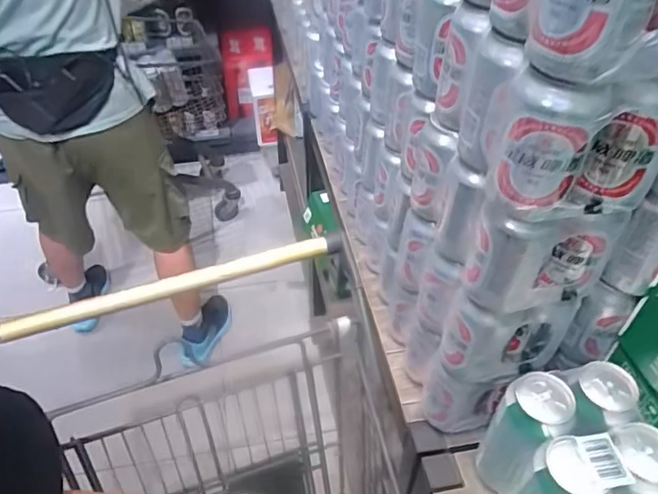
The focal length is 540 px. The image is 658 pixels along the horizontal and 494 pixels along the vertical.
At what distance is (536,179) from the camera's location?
1.307ft

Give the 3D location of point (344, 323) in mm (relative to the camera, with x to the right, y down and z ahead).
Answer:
(21, 104, 738)

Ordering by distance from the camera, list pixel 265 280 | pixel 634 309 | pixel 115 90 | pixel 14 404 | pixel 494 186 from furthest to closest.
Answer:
pixel 265 280
pixel 115 90
pixel 634 309
pixel 494 186
pixel 14 404

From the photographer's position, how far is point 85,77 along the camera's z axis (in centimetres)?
110.3

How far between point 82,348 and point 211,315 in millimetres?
402

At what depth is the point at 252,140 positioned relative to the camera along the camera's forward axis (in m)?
2.19

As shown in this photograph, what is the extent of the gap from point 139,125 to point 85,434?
2.500ft

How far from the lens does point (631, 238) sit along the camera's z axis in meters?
0.49

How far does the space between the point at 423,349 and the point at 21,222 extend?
1.89m

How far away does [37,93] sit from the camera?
41.89 inches

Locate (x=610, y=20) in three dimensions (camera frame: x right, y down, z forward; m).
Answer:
(0.160, -0.130, 0.313)

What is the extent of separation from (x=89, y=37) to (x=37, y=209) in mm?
528

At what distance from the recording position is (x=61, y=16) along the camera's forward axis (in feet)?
3.43

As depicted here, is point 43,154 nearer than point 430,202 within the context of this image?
No

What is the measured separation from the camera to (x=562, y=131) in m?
0.37

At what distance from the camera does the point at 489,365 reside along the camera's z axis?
0.56m

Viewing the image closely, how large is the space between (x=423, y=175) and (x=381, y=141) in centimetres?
17.7

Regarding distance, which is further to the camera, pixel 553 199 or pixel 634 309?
pixel 634 309

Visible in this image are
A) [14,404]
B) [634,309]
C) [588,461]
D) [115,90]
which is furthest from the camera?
[115,90]

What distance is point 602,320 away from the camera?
0.56 m

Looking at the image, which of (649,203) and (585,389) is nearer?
(649,203)

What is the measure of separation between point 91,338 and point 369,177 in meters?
1.20

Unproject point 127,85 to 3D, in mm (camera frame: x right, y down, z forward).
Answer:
(-426, -342, 1122)
